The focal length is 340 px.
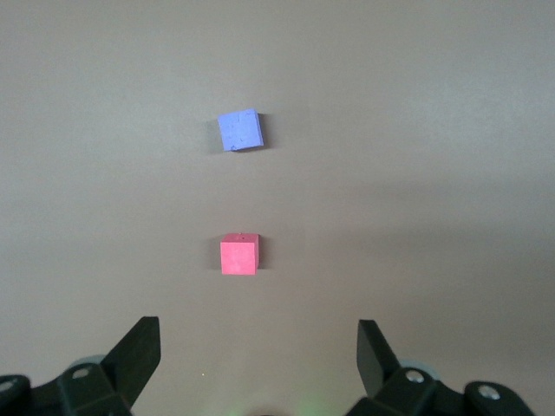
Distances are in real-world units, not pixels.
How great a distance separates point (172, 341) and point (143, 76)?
51.3 centimetres

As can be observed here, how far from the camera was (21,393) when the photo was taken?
9.5cm

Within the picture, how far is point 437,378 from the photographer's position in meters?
0.673

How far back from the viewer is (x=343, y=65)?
573 millimetres

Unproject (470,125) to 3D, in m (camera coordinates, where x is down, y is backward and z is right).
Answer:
(-0.151, -0.583, 0.332)

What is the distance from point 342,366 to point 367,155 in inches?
16.59

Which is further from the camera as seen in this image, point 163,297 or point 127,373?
point 163,297

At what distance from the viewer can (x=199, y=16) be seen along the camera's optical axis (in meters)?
0.567

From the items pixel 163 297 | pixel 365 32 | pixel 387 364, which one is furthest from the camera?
pixel 163 297

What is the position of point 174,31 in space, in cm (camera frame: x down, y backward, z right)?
(-31.0, -57.3, -18.1)

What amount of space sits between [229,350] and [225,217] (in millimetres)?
275

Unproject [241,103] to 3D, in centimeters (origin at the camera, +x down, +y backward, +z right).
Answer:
(-19.1, -59.1, -6.8)

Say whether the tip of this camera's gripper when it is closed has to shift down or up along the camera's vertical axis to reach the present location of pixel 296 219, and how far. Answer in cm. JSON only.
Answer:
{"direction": "up", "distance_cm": 4.7}

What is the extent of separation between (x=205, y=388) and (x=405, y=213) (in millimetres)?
540

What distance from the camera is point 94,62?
1.927 ft

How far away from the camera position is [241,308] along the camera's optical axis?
0.662m

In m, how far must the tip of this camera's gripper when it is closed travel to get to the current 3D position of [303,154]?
0.472

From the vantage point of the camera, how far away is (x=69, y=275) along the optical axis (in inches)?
26.11

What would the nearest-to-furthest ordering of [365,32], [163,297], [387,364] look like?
[387,364], [365,32], [163,297]

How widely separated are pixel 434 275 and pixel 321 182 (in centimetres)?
27.9

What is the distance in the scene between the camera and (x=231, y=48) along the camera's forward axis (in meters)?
0.575

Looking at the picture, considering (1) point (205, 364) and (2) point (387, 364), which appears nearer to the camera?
(2) point (387, 364)

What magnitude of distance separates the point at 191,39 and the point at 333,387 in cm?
71.8

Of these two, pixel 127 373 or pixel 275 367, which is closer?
pixel 127 373

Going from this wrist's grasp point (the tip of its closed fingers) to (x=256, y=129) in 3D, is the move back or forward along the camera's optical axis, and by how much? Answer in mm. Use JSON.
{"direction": "forward", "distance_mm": 381}

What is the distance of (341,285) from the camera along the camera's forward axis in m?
0.646

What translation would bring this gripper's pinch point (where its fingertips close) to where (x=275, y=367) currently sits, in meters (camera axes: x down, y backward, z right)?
(0.255, -0.519, 0.000)
